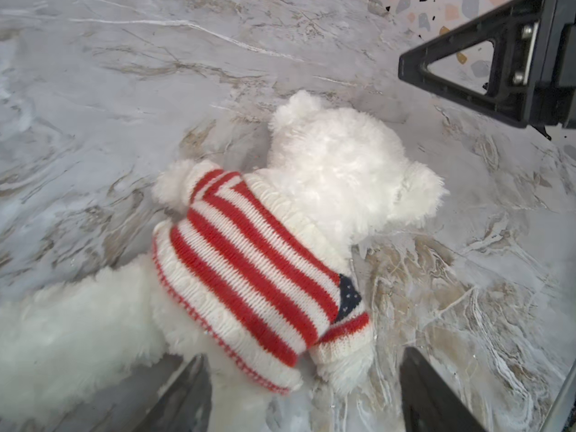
What is the lateral distance, with direction, from the gripper tips to the red-and-white striped sweater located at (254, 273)? Use m. Answer in JSON. Positive means right. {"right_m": -0.027}
Along the tool's pointing axis, how far past the tip is the red-and-white striped sweater? Use m. Answer in JSON. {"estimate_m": 0.077}
